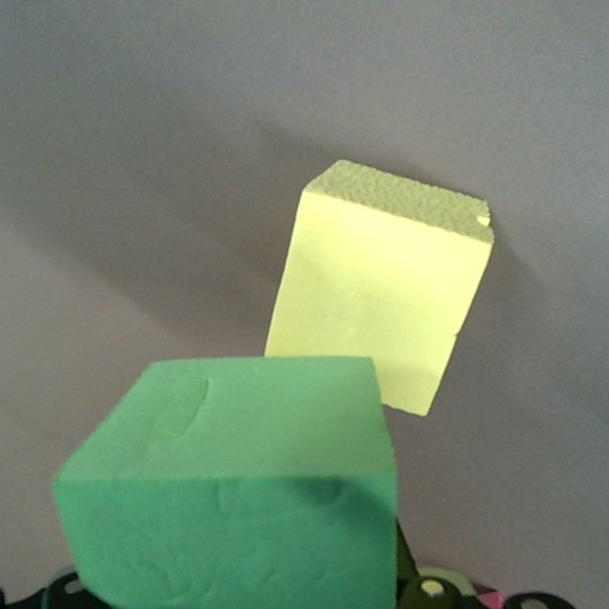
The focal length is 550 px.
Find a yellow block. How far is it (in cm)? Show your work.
Pixel: (389, 255)
Opposite edges: (288, 254), (466, 313)
Size in the image = √((466 - 288)² + (313 - 254)²) = 188 px
Physical size ≈ 5.7 cm
Depth = focal length · physical size / size in the image = 550 · 5.7 / 188 = 16.7 cm
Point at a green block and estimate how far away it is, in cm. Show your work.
Pixel: (228, 502)
Opposite edges: (61, 517), (394, 517)
Size in the image = 394 - 61 = 333 px
Physical size ≈ 5.9 cm
Depth = focal length · physical size / size in the image = 550 · 5.9 / 333 = 9.7 cm
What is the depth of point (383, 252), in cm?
16.4
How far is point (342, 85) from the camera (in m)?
0.201
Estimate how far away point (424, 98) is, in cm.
19.6
